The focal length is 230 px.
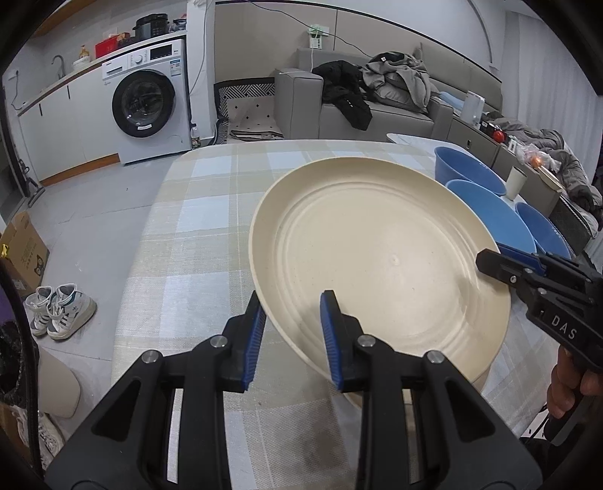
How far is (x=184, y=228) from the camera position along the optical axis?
0.35m

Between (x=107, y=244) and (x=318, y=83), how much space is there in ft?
5.87

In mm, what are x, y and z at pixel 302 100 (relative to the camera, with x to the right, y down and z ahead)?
(88, -1031, 1479)

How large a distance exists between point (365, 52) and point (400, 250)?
7.959ft

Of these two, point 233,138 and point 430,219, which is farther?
point 233,138

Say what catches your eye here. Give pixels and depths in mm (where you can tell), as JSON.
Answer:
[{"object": "large cream plate", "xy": [380, 259], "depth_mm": 179}, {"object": "white cup", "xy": [516, 182]}, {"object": "cardboard box", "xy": [22, 252]}, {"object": "table", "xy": [196, 234], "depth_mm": 346}]

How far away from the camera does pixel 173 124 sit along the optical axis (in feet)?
5.16

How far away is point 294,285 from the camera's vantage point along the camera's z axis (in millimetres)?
156

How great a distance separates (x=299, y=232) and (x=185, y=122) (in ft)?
6.32

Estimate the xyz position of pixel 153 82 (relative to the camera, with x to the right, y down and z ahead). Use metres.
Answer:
(-1.048, -1.199, 1.216)

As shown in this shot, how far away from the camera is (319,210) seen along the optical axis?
19.8cm

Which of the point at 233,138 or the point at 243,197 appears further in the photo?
the point at 233,138

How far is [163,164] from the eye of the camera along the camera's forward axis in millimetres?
1715

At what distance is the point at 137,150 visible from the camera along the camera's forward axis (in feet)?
5.33

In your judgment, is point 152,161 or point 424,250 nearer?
point 424,250

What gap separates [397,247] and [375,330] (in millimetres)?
79

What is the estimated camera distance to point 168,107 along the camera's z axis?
1.40 m

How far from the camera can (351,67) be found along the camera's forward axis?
5.039 ft
